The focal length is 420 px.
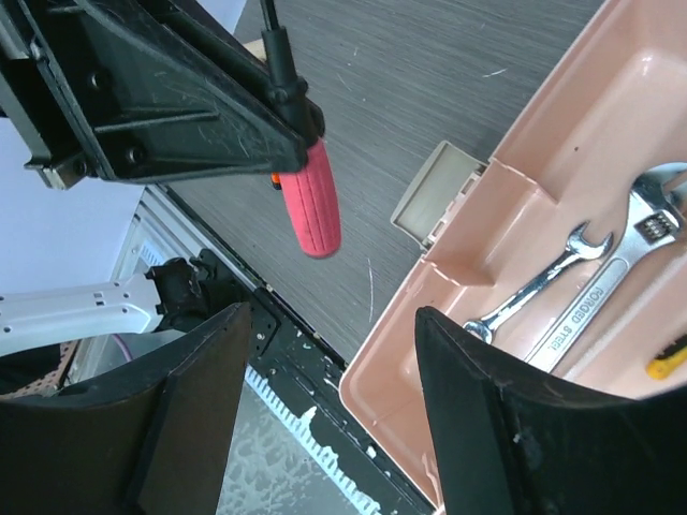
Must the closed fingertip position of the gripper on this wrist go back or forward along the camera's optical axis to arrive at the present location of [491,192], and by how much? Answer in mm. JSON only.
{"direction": "forward", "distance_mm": 210}

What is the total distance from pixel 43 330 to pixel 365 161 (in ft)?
1.327

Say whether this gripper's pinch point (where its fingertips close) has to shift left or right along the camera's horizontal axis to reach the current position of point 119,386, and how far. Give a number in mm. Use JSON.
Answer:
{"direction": "left", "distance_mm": 37}

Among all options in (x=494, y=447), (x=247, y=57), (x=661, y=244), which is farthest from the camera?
(x=661, y=244)

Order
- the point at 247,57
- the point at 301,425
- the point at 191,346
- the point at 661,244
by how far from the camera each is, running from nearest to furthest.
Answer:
1. the point at 191,346
2. the point at 247,57
3. the point at 661,244
4. the point at 301,425

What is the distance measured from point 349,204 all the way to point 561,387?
476 mm

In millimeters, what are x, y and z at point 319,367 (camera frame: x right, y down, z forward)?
(-25, 140, 563)

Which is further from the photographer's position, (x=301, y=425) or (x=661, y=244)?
(x=301, y=425)

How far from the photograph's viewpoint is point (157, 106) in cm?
16.1

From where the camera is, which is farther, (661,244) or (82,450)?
(661,244)

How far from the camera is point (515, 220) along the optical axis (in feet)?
1.380

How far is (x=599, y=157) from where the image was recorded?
385 mm

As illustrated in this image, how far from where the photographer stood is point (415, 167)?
491 millimetres

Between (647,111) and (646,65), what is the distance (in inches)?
1.52

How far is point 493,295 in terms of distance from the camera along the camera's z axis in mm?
435

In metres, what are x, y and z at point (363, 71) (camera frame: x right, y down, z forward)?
(0.032, -0.242, 0.533)

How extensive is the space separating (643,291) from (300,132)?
1.160ft

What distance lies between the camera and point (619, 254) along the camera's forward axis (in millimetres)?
368

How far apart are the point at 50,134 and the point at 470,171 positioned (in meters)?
0.305

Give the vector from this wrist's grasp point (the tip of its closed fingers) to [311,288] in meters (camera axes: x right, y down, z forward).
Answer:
(-0.033, 0.017, 0.424)

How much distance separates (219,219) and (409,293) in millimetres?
400

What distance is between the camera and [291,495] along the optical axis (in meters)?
0.582

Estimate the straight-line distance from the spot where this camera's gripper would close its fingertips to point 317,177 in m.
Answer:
0.055

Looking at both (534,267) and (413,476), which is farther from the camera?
(534,267)

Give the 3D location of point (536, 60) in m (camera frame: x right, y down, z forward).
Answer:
(0.199, -0.203, 0.419)

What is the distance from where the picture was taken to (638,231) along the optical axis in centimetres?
35.9

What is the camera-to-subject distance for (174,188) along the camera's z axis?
0.751 metres
